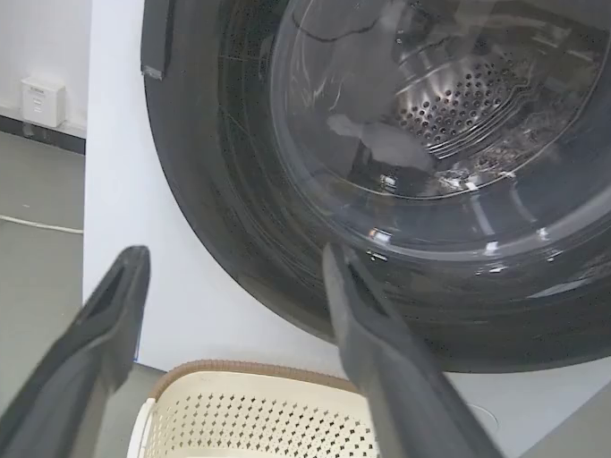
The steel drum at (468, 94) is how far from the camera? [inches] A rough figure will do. Approx. 16 inches.
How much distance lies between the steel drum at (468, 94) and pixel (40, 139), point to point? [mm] Approx. 1013 millimetres.
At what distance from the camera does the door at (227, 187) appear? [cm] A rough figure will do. Approx. 38 centimetres.
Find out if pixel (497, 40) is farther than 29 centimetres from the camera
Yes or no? Yes.
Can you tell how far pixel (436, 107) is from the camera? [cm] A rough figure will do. Approx. 41 centimetres.
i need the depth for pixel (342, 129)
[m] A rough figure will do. Approx. 0.42 metres.
